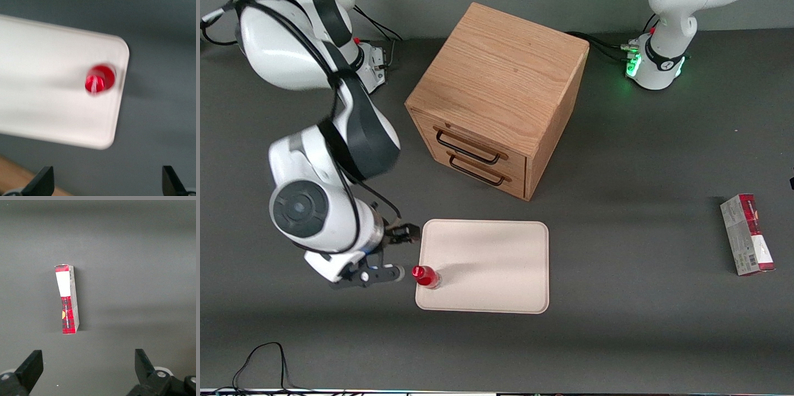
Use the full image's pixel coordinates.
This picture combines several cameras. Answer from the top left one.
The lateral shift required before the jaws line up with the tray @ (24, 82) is 0.211 m left.
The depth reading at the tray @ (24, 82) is 0.432 m.
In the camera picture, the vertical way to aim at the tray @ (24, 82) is up.
